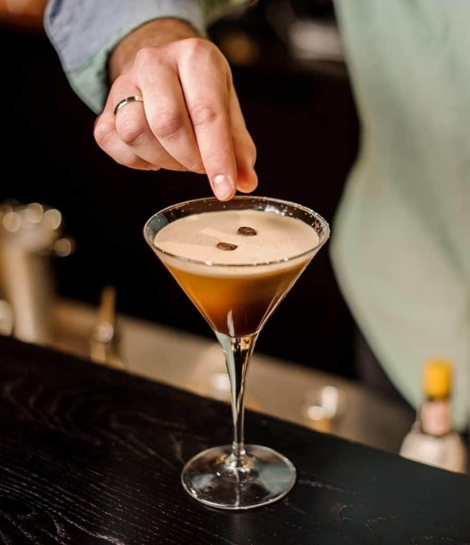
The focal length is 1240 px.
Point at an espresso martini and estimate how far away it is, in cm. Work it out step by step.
Location: (236, 263)
Edges: (165, 265), (311, 258)
Apparent size = √((311 − 165)² + (265 − 258)²) = 146 px
Real size ≈ 8.2 cm
Depth = focal length × real size ÷ apparent size = 1240 × 8.2 ÷ 146 = 69.6 cm
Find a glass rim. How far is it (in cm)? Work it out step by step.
Location: (240, 198)
Edges: (143, 231), (328, 228)
Apparent size = √((328 − 143)² + (231 − 228)²) = 185 px
Real size ≈ 10.5 cm
Depth = focal length × real size ÷ apparent size = 1240 × 10.5 ÷ 185 = 70.4 cm
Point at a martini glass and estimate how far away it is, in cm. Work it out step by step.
Location: (238, 340)
Edges: (236, 198), (238, 508)
Apparent size = √((238 − 236)² + (508 − 198)²) = 310 px
Real size ≈ 17.7 cm
Depth = focal length × real size ÷ apparent size = 1240 × 17.7 ÷ 310 = 70.8 cm
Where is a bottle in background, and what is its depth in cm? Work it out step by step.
Location: (435, 423)
Edges: (434, 358), (437, 467)
Apparent size = √((437 − 434)² + (467 − 358)²) = 109 px
Real size ≈ 9.2 cm
Depth = focal length × real size ÷ apparent size = 1240 × 9.2 ÷ 109 = 104.7 cm
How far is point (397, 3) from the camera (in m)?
1.062
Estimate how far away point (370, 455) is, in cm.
72.7
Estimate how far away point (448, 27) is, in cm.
101.6
